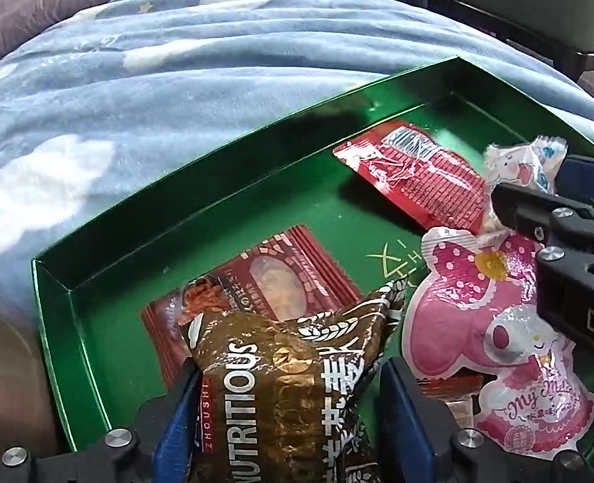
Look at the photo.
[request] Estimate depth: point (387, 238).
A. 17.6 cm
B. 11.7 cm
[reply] A
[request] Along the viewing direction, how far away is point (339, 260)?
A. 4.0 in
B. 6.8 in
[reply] B
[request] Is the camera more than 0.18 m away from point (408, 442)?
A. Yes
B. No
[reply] B
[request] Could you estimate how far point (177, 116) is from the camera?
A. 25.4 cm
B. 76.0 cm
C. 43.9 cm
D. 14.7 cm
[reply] A
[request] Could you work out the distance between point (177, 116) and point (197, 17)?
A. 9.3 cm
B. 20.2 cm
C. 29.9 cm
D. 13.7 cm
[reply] C
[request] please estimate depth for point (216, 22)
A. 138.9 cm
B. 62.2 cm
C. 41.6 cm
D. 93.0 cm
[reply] C
